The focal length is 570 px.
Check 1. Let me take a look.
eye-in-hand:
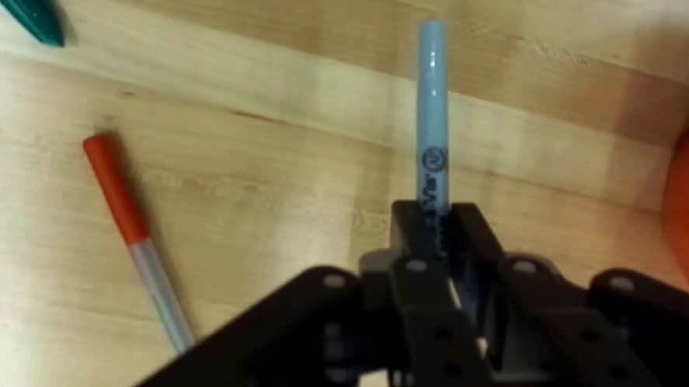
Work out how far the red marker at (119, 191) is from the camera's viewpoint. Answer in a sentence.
I'd say 20.8 cm.

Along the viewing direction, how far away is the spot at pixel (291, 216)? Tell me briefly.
About 23.0 cm.

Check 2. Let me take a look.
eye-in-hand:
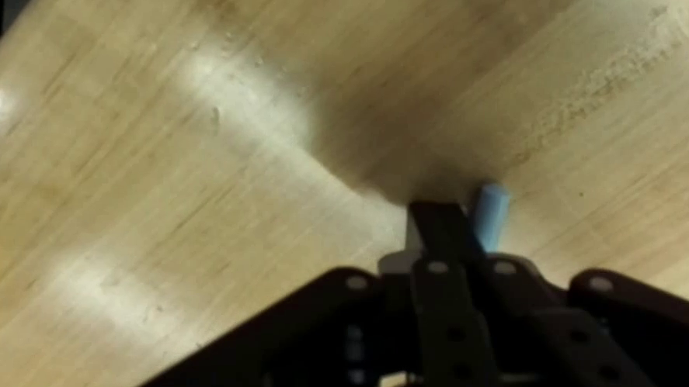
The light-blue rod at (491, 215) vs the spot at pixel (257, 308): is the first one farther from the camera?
No.

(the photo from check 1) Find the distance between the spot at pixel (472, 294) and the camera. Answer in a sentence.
It's roughly 14.7 cm from the lens.

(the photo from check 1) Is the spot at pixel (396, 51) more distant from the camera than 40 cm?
No.

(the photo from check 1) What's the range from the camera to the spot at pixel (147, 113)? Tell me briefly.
21.0 cm, roughly.

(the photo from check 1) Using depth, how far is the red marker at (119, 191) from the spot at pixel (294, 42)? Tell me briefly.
~8.4 cm

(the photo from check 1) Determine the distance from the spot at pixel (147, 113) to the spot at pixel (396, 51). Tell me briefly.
approx 9.6 cm

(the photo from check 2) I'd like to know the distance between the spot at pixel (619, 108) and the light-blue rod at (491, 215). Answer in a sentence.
My estimate is 4.3 cm.

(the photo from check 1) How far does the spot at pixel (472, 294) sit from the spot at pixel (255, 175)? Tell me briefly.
Around 10.6 cm, point to point.

